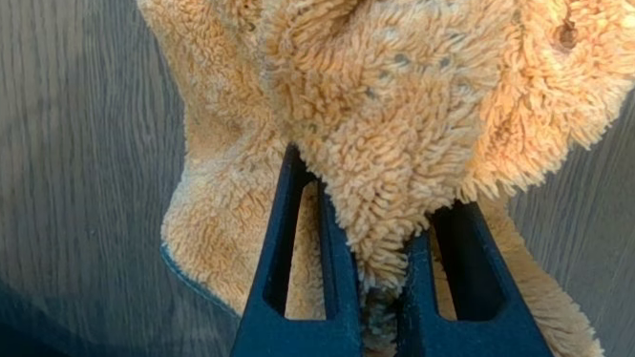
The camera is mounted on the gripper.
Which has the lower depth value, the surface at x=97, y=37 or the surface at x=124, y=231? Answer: The surface at x=97, y=37
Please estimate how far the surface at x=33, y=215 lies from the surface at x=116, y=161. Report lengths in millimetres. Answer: About 84 mm
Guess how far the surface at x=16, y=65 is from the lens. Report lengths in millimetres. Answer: About 410 mm
